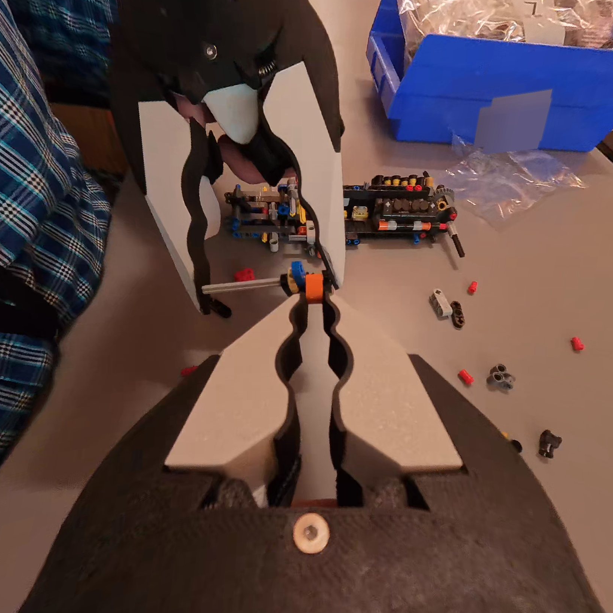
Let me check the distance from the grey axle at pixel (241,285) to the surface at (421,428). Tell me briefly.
Close to 11.3 centimeters.
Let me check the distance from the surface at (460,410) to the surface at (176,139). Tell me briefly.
Close to 16.3 centimeters.
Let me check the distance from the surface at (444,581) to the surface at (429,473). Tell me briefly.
Close to 2.1 centimeters.
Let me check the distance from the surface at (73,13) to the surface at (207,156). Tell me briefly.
Close to 20.1 centimeters.
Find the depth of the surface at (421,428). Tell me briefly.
Roughly 6.9 centimeters from the viewpoint.
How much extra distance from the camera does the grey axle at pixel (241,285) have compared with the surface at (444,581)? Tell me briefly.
Estimated 11.6 centimeters.
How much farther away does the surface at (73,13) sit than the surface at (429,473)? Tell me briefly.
18.3 centimeters more distance.
